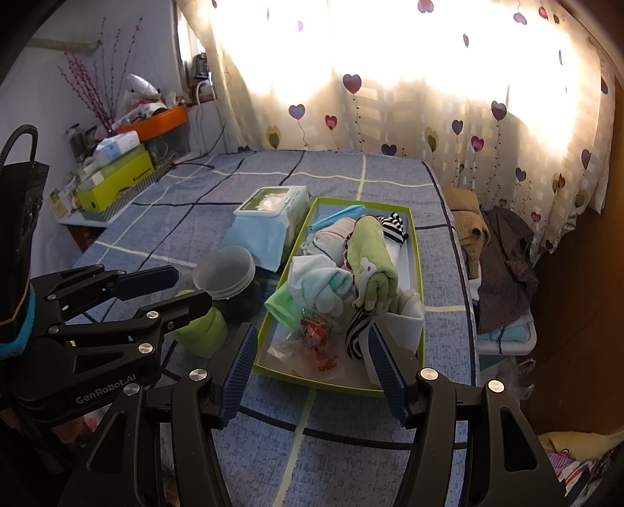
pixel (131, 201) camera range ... 56.3cm
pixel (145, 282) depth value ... 14.9cm
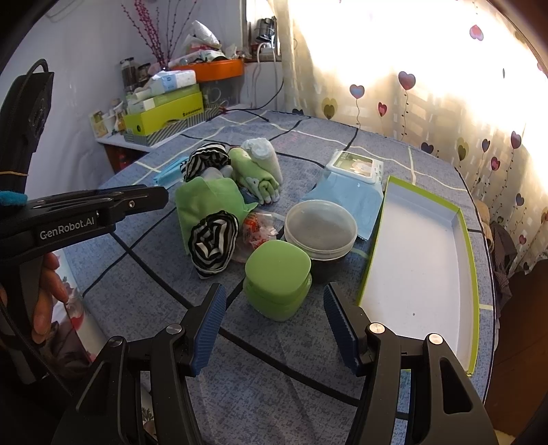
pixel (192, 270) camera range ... 22.4cm
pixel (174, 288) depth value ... 20.8cm
